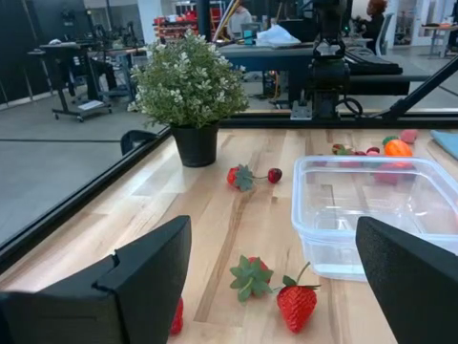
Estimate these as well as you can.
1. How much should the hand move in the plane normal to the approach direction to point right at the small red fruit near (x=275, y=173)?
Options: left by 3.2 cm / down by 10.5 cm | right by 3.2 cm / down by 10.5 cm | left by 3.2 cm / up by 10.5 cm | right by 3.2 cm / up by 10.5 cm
right by 3.2 cm / down by 10.5 cm
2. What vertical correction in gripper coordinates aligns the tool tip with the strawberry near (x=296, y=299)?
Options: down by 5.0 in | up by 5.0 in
down by 5.0 in
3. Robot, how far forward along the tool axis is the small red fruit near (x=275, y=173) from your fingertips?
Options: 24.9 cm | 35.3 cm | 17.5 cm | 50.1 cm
35.3 cm
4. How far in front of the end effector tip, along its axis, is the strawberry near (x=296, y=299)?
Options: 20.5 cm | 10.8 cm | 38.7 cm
10.8 cm
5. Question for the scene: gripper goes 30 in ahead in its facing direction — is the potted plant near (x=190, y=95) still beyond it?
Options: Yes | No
No
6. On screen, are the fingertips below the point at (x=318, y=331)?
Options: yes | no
no
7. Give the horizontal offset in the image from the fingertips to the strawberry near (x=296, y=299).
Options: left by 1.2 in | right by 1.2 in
right by 1.2 in
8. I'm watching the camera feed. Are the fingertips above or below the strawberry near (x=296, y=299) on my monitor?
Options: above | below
above
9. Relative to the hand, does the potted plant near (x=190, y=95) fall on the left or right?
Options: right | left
left
